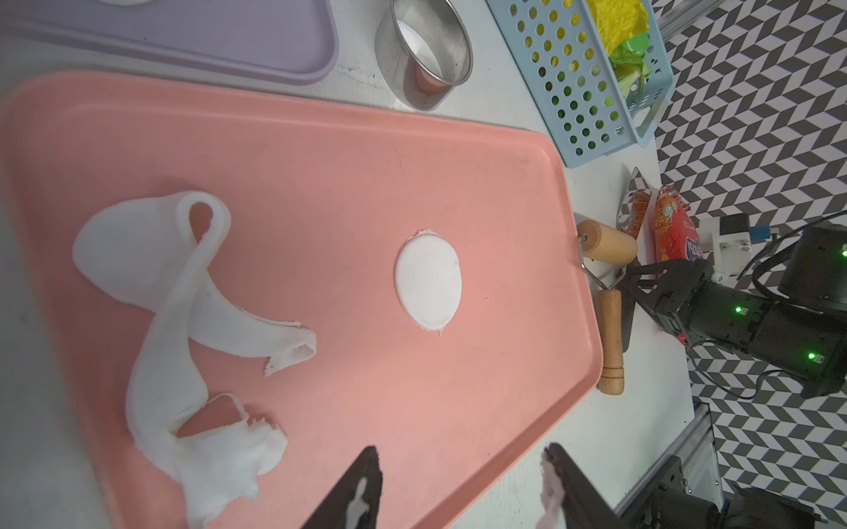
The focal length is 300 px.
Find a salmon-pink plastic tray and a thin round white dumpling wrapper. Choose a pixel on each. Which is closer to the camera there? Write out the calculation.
Salmon-pink plastic tray: pixel (321, 151), depth ≈ 19.6 cm
Thin round white dumpling wrapper: pixel (429, 284), depth ≈ 23.5 cm
Compare the depths: 19.6 < 23.5
Answer: salmon-pink plastic tray
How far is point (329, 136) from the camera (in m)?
0.20
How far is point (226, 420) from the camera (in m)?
0.15
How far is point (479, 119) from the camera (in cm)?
29.9
